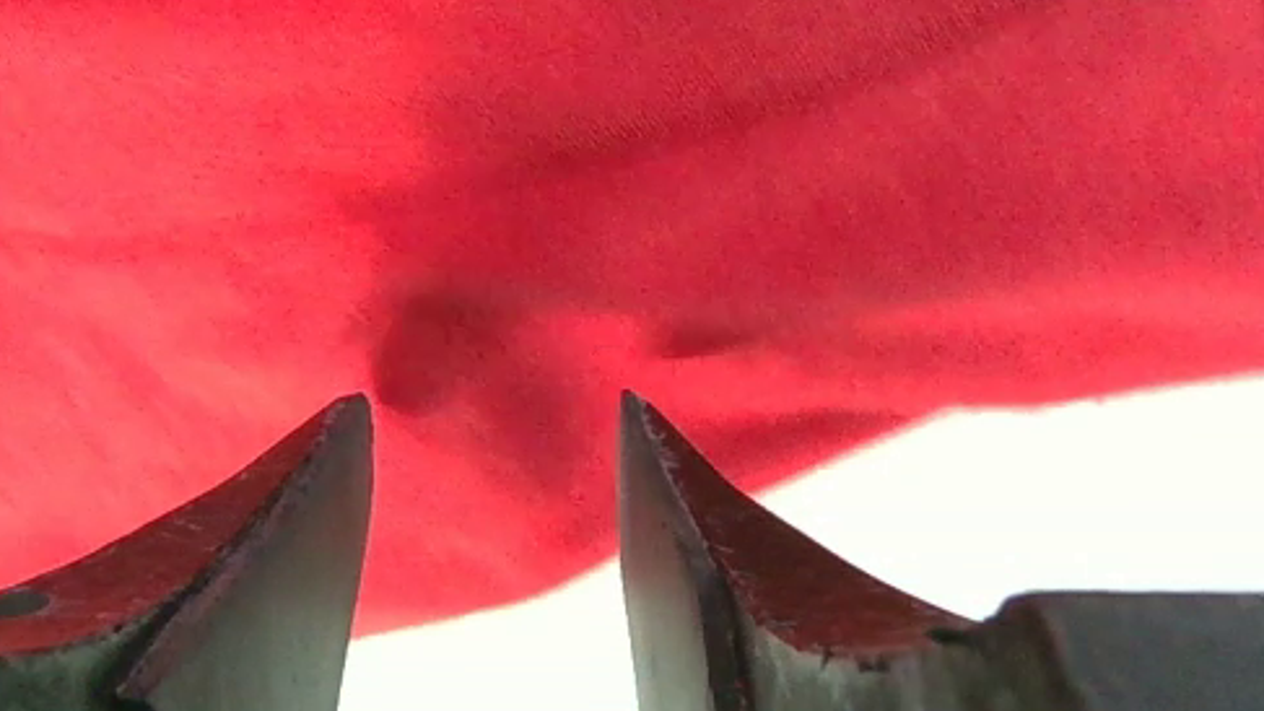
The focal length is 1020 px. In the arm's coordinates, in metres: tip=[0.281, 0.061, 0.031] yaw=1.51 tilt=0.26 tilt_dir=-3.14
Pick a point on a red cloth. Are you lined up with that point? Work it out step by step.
Red cloth: at (821, 63)
Going straight down, the gripper lands at: (496, 363)
Offset right in the image ≈ 0.044 m
Offset up in the image ≈ 0.049 m
Image right, in the arm's axes = (cos(yaw), sin(yaw)) = (cos(1.51), sin(1.51)) = (0.061, 0.998)
Image up, in the arm's axes = (-sin(yaw), cos(yaw)) = (-0.998, 0.061)
Move = offset right × image right + offset up × image up = 0.044 × (0.061, 0.998) + 0.049 × (-0.998, 0.061) = (-0.046, 0.047) m
Target = tip + move = (0.281, 0.061) + (-0.046, 0.047) = (0.235, 0.108) m
Distance to move = √((-0.046)² + 0.047²) = 0.066 m
Lined up (within 0.02 m)? 0.066 ≥ 0.02, so no
